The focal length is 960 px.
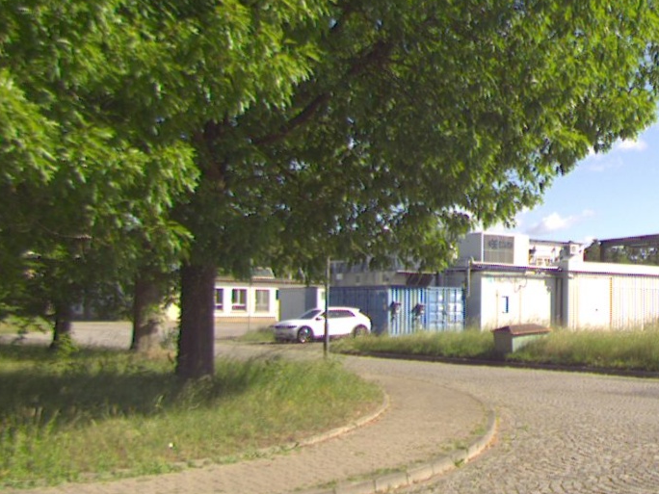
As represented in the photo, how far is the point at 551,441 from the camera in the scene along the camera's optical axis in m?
10.9

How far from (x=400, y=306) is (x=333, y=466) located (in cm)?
3923

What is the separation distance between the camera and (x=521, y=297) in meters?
51.9

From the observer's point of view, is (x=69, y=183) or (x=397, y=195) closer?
(x=69, y=183)

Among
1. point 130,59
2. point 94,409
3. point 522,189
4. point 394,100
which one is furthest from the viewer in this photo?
point 522,189

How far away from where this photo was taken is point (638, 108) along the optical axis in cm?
1126

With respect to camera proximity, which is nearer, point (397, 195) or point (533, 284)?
point (397, 195)

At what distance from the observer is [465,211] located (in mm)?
14278

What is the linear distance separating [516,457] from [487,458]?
305mm

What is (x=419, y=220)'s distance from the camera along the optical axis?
12997mm

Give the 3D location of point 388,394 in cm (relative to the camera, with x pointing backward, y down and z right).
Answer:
(-1587, 234, 99)

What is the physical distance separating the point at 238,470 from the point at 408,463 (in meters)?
1.50

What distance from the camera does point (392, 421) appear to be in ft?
40.0

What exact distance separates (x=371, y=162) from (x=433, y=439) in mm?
3271

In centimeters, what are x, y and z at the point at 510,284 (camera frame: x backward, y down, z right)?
(-5147, 192, 983)

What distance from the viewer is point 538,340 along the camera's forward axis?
2896 centimetres

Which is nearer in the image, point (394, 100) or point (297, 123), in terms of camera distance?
point (394, 100)

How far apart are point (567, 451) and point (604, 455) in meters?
0.51

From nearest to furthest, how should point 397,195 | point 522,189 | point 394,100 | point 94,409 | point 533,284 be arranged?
point 394,100, point 94,409, point 397,195, point 522,189, point 533,284

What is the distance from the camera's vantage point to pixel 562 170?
12.8m

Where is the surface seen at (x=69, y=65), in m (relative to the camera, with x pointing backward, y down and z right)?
(-6.57, -1.09, -1.57)

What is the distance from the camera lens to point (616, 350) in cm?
2603

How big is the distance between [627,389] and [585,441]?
7615 mm
